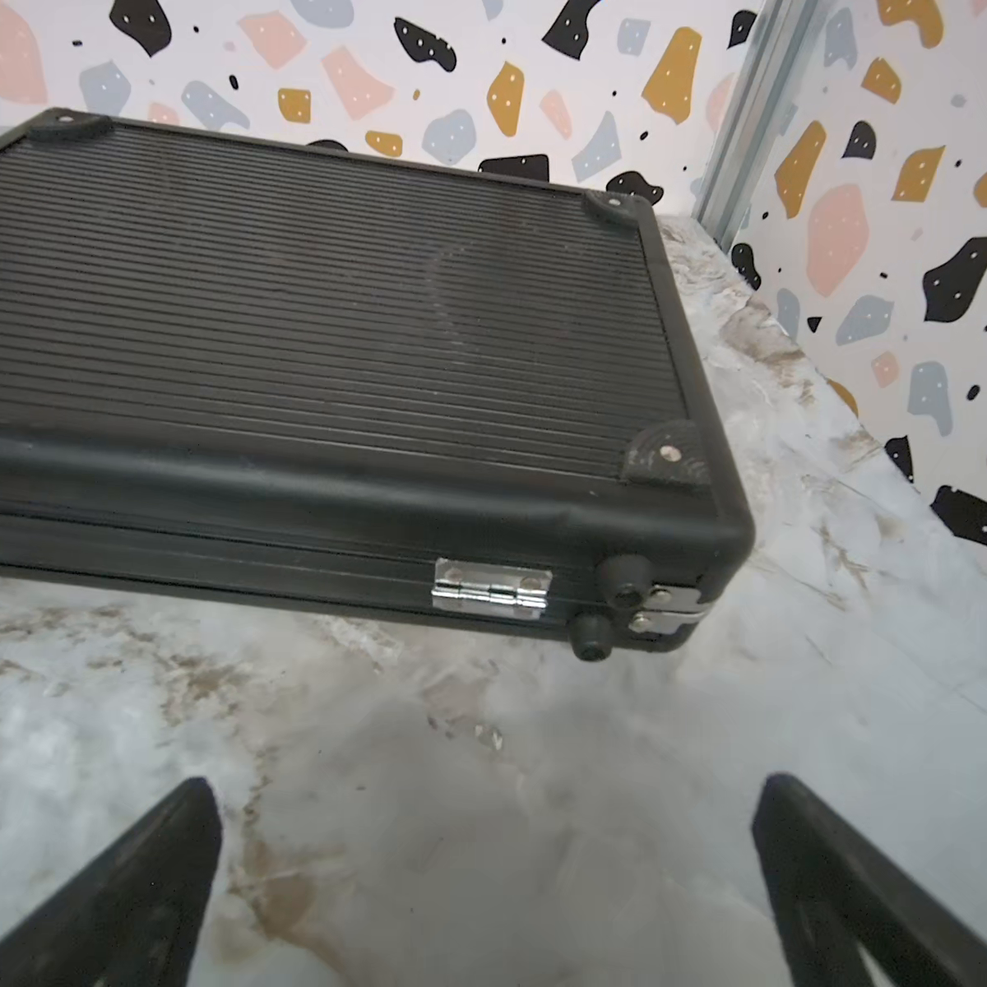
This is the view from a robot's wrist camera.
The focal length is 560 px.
Estimate depth: the flat black ribbed case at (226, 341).
~16.7cm

Before approaching the flat black ribbed case, how far must I move horizontally and vertically to be lined up?
Left: 8.1cm, up: 5.1cm

